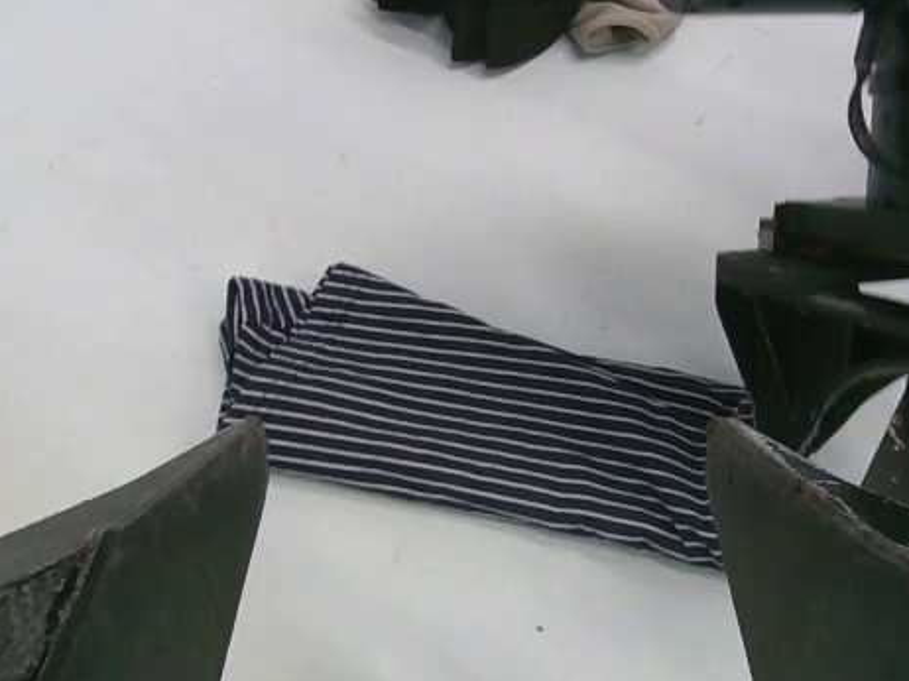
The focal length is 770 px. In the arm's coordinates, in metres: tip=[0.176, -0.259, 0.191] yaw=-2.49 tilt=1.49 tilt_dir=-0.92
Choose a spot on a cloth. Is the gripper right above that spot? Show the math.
Cloth: at (378, 390)
Where the gripper would land: (498, 660)
Offset right in the image ≈ -0.052 m
Offset up in the image ≈ 0.113 m
Image right, in the arm's axes = (cos(yaw), sin(yaw)) = (cos(-2.49), sin(-2.49)) = (-0.795, -0.606)
Image up, in the arm's axes = (-sin(yaw), cos(yaw)) = (0.606, -0.795)
Move = offset right × image right + offset up × image up = -0.052 × (-0.795, -0.606) + 0.113 × (0.606, -0.795) = (0.110, -0.058) m
Goal = tip + move = (0.176, -0.259) + (0.110, -0.058) = (0.286, -0.317) m
Distance to move = √(0.110² + (-0.058)²) = 0.124 m
Lined up (within 0.02 m)? 0.124 ≥ 0.02, so no
